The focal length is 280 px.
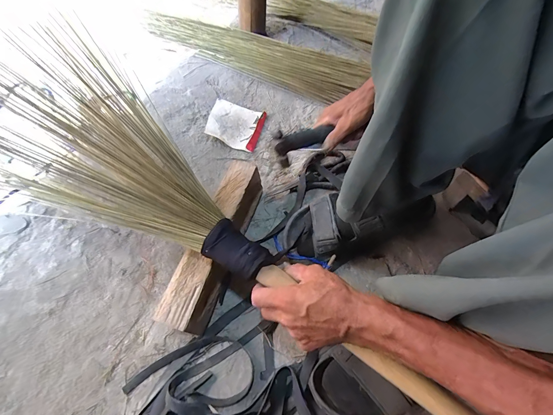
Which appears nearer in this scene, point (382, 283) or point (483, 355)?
point (483, 355)

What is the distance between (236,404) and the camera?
0.412 meters

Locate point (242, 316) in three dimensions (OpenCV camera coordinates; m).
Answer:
(-0.058, 0.185, 0.475)

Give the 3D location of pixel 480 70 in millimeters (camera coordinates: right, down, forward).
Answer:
(141, -95, 192)

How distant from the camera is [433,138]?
265mm

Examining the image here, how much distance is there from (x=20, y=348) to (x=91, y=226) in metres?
0.222

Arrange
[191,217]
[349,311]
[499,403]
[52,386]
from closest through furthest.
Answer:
[499,403] < [349,311] < [191,217] < [52,386]

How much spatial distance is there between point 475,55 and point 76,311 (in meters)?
0.632

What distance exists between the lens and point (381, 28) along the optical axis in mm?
223

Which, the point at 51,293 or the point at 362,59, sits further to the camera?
the point at 362,59

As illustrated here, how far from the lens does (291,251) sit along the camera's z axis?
0.500m

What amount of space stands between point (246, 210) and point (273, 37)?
614 mm

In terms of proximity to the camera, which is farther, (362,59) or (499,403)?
(362,59)

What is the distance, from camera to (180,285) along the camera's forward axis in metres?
0.420

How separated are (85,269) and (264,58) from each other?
0.672 metres

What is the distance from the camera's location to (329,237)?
469 millimetres

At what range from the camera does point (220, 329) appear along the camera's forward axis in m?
0.464

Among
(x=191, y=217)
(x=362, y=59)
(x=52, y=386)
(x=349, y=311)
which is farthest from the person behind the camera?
(x=362, y=59)

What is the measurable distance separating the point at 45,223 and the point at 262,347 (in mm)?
486

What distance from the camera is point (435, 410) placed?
341 mm

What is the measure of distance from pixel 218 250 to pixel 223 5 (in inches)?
35.53

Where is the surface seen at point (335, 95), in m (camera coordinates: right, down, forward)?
(0.154, -0.291, 0.728)

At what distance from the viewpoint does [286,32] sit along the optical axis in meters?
0.862
